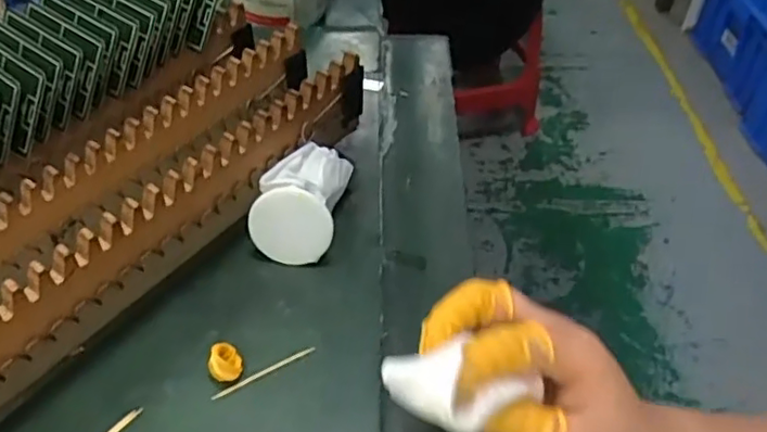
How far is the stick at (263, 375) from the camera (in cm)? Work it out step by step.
Opposite edges: (210, 399), (314, 347)
Physical size ≈ 6.5 cm
Size in the image = √((314 − 210)² + (399 − 347)²) = 116 px
Focal length ≈ 670 px
Depth = focal length × physical size / size in the image = 670 × 6.5 / 116 = 37.5 cm
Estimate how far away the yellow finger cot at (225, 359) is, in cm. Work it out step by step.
Opposite edges: (225, 341), (225, 383)
Physical size ≈ 2.3 cm
Size in the image = 383 − 341 = 42 px
Depth = focal length × physical size / size in the image = 670 × 2.3 / 42 = 36.7 cm
